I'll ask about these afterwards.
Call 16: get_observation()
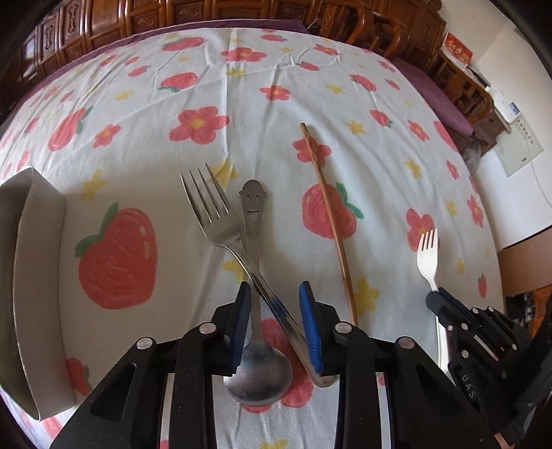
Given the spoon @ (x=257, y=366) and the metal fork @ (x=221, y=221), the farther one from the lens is the metal fork.
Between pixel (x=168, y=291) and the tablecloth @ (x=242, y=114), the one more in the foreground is pixel (x=168, y=291).
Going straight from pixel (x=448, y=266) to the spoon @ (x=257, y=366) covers 21 cm.
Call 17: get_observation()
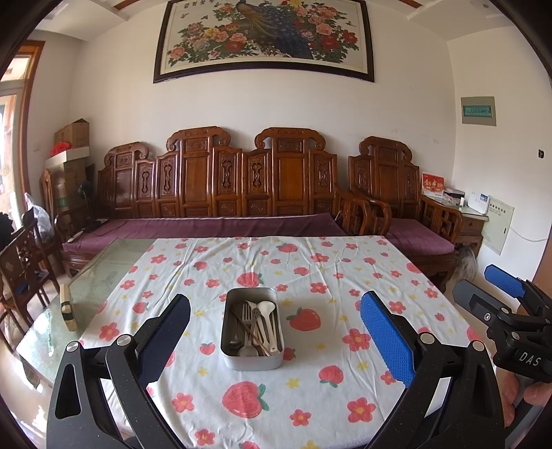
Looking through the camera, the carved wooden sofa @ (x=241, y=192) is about 148 cm away.
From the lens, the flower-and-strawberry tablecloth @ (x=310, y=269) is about 69 cm away.
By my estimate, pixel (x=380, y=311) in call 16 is 14 cm from the camera.
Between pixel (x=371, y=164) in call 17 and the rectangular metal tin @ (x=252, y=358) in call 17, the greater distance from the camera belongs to pixel (x=371, y=164) in call 17.
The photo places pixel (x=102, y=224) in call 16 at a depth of 13 cm.
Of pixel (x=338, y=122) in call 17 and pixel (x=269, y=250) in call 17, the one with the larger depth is pixel (x=338, y=122) in call 17.
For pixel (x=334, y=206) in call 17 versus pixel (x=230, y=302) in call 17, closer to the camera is pixel (x=230, y=302) in call 17.
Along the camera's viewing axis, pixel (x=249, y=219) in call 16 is 15 cm out.
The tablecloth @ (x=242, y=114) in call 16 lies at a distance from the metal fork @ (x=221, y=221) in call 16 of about 11 cm.
